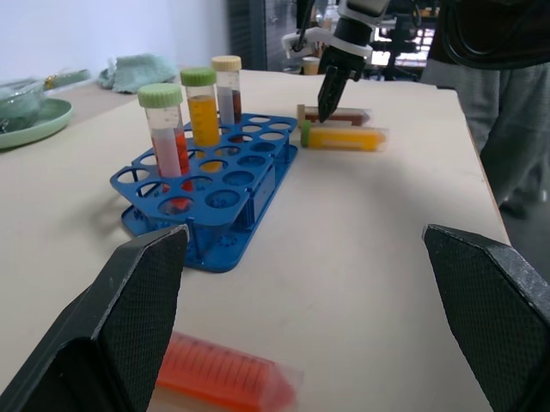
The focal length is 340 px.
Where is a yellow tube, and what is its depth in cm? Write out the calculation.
Pixel: (367, 139)
Endpoints: (301, 133), (382, 142)
Span in the image = sqrt((382 - 301)^2 + (142 - 133)^2) = 81 px
Real span: about 10.9 cm
Depth = focal length * real span / span in the image = 340 * 10.9 / 81 = 45.8 cm
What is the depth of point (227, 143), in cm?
36.5
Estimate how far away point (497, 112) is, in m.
0.868
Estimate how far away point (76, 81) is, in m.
0.532
